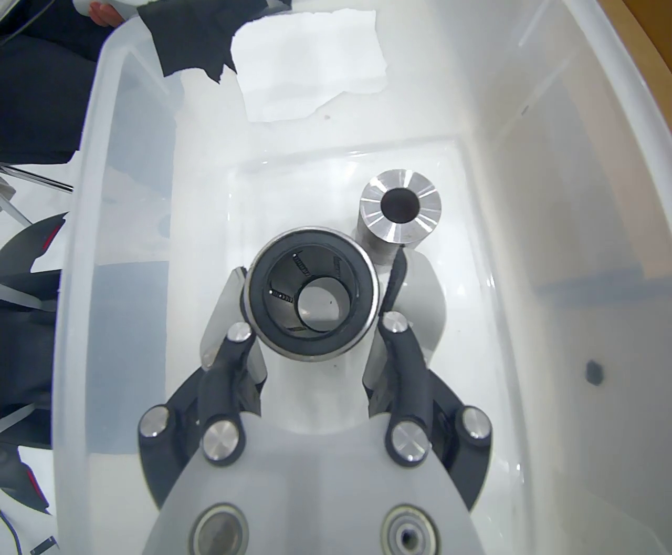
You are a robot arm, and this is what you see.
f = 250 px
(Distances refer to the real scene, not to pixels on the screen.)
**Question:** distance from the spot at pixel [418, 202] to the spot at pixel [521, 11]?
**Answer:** Roughly 9.4 centimetres.

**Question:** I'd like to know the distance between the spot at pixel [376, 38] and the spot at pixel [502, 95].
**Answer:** Roughly 7.6 centimetres.

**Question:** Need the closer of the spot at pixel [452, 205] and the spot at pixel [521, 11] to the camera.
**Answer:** The spot at pixel [521, 11].

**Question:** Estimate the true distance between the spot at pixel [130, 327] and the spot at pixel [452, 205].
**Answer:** Roughly 19.1 centimetres.

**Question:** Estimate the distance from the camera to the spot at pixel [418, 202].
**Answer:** Roughly 11.7 centimetres.

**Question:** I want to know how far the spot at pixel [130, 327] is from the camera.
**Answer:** Roughly 10.1 centimetres.

